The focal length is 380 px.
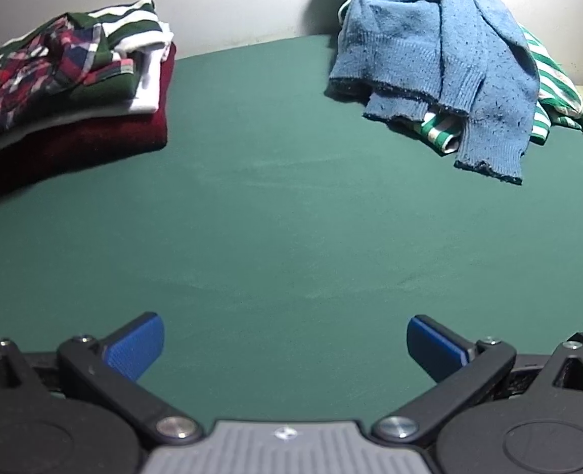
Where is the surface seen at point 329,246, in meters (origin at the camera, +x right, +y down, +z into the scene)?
(0.028, 0.007, 0.274)

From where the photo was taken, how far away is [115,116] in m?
0.338

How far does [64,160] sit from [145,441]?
381 mm

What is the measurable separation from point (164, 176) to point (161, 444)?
0.315 m

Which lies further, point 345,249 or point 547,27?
point 547,27

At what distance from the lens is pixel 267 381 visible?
213 millimetres

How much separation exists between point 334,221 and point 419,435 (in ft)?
0.776

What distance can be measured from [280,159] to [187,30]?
0.320 metres

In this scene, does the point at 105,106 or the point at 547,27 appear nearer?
the point at 105,106

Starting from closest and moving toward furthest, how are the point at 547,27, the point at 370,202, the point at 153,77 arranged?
the point at 370,202
the point at 153,77
the point at 547,27

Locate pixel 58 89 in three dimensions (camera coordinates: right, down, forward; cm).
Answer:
(-21.7, -13.6, 28.2)

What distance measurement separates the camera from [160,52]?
38.8 cm

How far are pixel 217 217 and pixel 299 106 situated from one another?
17.6 cm

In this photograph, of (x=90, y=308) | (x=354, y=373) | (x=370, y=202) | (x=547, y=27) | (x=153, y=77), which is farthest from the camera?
(x=547, y=27)

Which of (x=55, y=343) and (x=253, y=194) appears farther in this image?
(x=253, y=194)

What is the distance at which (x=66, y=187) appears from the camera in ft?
1.133

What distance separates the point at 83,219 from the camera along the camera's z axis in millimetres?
314

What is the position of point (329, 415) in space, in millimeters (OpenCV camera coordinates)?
(22, 102, 197)

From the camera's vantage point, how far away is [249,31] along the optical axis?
0.518 m

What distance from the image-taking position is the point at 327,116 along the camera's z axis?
0.381 m

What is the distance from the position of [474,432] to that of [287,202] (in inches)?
10.25

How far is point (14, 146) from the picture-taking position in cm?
32.3

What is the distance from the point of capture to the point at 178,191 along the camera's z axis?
0.324m
